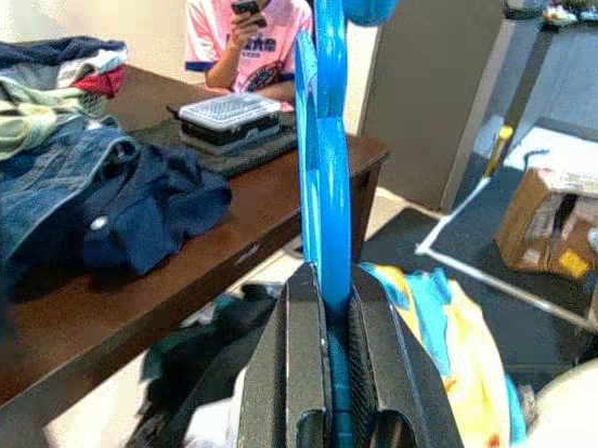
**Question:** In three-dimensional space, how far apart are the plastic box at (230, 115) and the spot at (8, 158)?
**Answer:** approx. 29.7 cm

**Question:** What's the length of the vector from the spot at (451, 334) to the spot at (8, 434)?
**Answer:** approx. 39.3 cm

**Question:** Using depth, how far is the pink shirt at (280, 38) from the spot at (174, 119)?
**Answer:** approx. 80.1 cm

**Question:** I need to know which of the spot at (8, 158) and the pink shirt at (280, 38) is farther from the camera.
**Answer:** the pink shirt at (280, 38)

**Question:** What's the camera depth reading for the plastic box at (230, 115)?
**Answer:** approx. 64.1 cm

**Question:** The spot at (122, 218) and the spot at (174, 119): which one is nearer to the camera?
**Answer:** the spot at (122, 218)

